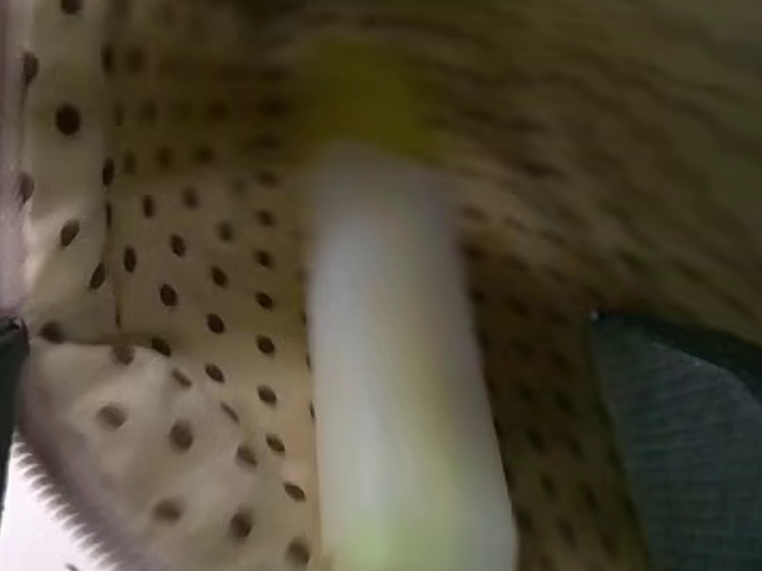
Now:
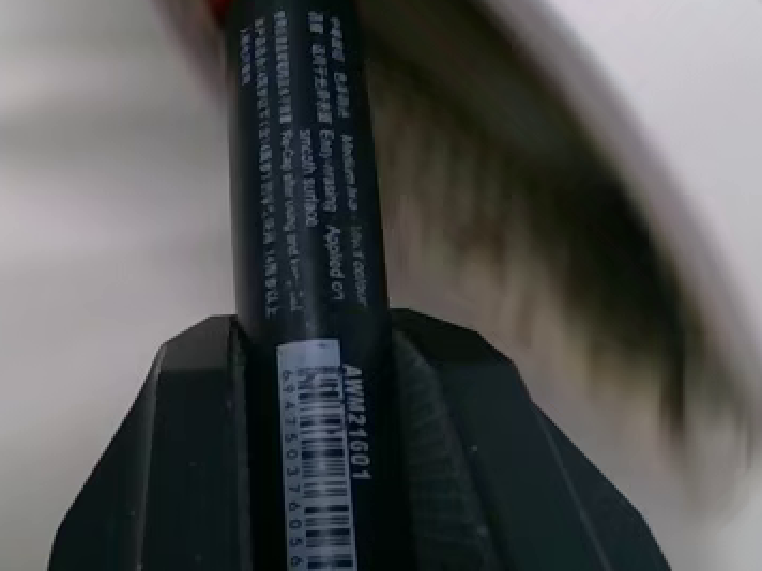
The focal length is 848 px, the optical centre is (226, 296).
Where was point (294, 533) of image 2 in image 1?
out of view
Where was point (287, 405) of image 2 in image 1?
out of view
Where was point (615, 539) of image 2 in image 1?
on the gripper
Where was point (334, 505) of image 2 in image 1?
out of view
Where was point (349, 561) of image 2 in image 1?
out of view
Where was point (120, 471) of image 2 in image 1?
on the gripper
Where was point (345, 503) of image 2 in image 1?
out of view
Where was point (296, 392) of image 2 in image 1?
out of view
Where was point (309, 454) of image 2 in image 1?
out of view
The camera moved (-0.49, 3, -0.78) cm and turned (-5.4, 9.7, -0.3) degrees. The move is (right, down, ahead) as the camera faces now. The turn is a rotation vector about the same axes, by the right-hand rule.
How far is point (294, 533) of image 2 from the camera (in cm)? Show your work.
Same point in image 1: out of view, so can't triangulate
Depth ≈ 7.6 cm
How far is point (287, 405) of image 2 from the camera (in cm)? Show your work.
Same point in image 1: out of view, so can't triangulate
Depth ≈ 8.2 cm
